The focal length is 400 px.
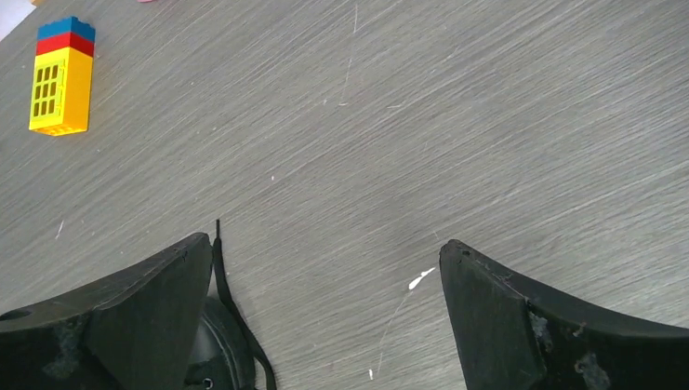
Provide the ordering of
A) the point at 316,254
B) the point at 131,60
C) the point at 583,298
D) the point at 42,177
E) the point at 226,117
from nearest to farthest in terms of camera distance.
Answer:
the point at 583,298
the point at 316,254
the point at 226,117
the point at 131,60
the point at 42,177

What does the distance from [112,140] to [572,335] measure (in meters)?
0.517

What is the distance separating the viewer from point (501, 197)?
12.23 inches

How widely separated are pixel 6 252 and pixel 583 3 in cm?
70.2

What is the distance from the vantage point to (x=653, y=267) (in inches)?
10.70

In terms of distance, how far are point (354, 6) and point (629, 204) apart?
277mm

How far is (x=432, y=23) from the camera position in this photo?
34.7 centimetres

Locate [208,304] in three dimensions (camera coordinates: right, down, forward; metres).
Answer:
(-0.128, 0.103, 0.371)

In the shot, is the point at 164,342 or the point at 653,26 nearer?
the point at 164,342

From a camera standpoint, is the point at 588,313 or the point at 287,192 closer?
the point at 588,313

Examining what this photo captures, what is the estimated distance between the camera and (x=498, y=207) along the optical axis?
12.23 inches

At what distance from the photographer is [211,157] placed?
41.4 cm

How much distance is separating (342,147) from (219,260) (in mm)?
165

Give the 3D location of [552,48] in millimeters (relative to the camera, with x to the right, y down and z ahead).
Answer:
(159, -111, 311)

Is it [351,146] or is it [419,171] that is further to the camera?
[351,146]

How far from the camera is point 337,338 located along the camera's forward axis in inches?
13.50

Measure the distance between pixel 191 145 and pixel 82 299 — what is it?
1.203 feet

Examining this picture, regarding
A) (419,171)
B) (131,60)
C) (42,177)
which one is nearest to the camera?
(419,171)

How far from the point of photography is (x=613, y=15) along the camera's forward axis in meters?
0.299

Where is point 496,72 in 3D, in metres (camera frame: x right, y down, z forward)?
(0.121, -0.098, 0.323)

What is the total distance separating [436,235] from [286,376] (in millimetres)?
183

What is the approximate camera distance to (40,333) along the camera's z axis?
0.061 m

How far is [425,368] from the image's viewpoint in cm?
31.5
